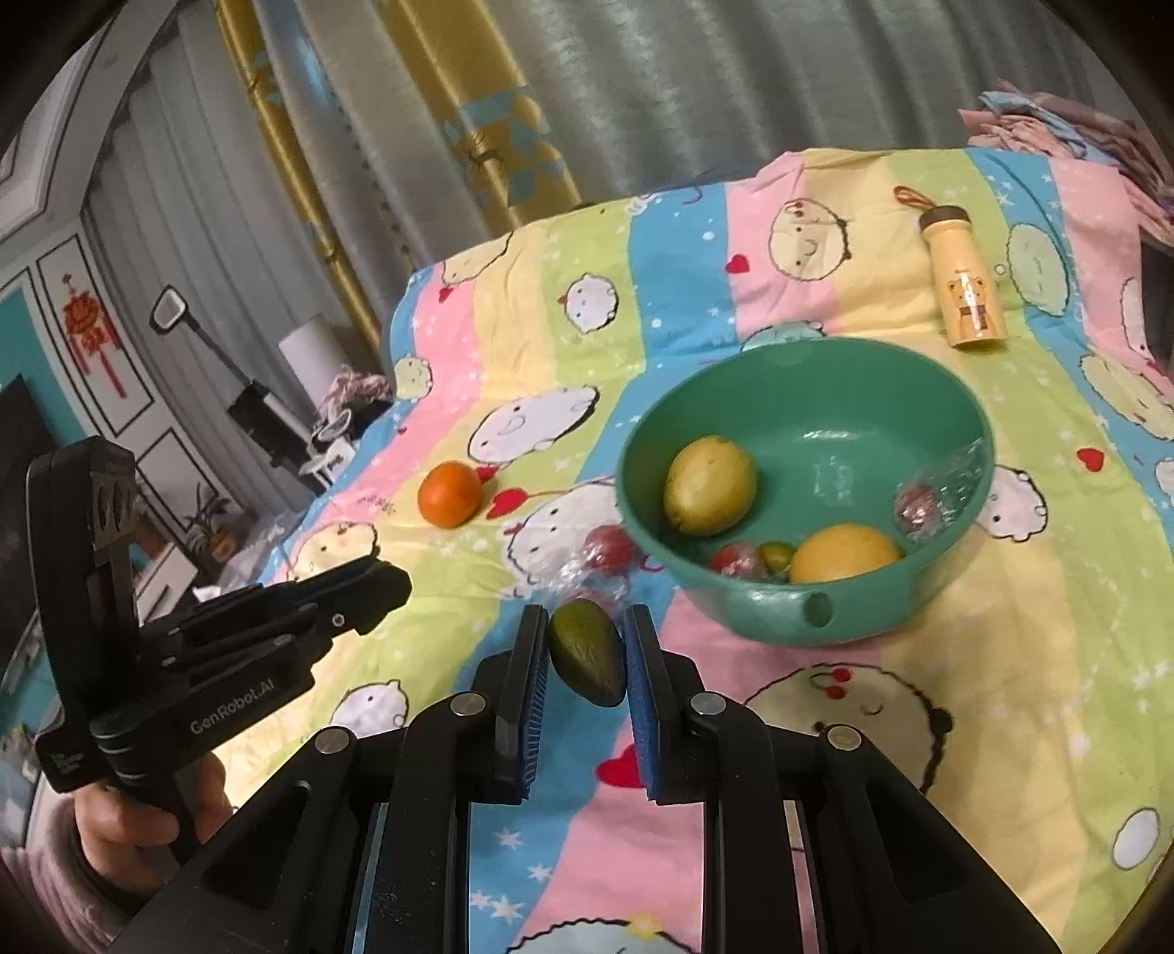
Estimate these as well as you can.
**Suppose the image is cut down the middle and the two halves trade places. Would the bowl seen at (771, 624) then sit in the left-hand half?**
Yes.

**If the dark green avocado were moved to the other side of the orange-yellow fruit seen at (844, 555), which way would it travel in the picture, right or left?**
Right.

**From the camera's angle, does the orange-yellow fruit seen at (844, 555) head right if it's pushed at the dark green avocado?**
No.

